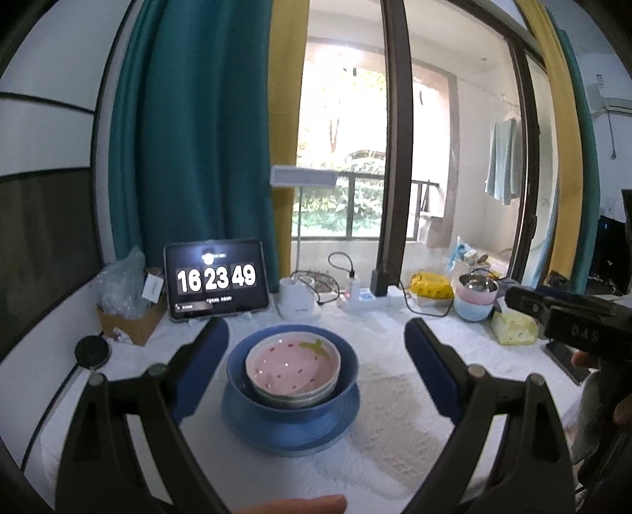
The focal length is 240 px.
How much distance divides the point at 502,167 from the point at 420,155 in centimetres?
82.8

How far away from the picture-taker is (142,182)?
48.0cm

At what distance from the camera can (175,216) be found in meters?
0.526

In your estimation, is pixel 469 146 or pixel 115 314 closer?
pixel 115 314

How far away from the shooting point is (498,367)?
13.80 inches

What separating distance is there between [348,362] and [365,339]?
0.703 ft

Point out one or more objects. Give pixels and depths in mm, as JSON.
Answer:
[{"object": "blue plate", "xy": [290, 433], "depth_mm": 249}, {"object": "blue bowl", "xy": [348, 372], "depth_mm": 282}, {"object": "tablet clock", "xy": [216, 279], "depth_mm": 533}, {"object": "pink strawberry-patterned bowl", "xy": [293, 362], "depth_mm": 329}]

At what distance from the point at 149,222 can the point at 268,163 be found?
13.81 inches

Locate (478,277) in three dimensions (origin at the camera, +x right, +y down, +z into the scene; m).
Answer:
(0.449, 0.060, 0.551)

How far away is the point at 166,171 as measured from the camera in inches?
18.73

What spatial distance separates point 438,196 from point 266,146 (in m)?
2.191

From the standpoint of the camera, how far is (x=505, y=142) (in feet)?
4.339

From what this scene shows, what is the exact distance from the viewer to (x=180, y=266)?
49.9 cm

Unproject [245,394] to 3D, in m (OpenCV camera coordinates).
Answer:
(-0.080, 0.162, 0.242)

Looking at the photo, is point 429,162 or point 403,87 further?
point 429,162

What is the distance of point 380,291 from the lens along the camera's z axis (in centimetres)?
63.4

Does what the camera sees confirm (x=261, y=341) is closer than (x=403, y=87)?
Yes

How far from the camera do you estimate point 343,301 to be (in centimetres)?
61.7
